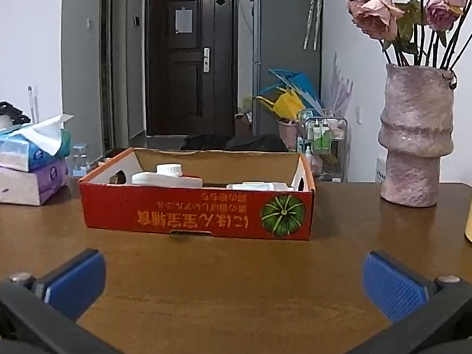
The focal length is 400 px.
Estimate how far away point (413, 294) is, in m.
0.10
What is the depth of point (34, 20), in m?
2.59
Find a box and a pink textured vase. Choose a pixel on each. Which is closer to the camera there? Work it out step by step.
Box: at (112, 204), depth ≈ 53.1 cm
Pink textured vase: at (416, 118), depth ≈ 58.9 cm
Comparison: 53.1 < 58.9
Closer to the camera: box
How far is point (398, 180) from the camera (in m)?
0.64
